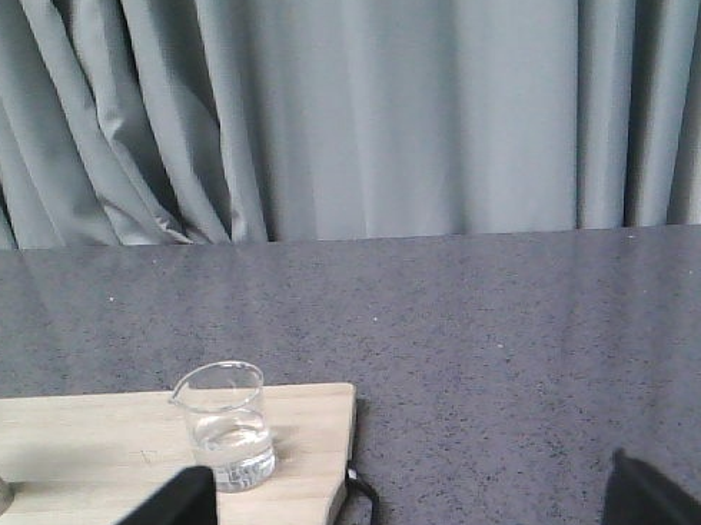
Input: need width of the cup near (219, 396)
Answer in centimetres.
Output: roughly 4.2 cm
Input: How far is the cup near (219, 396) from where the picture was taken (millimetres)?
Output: roughly 413 mm
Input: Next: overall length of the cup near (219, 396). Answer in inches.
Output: roughly 2.9 in
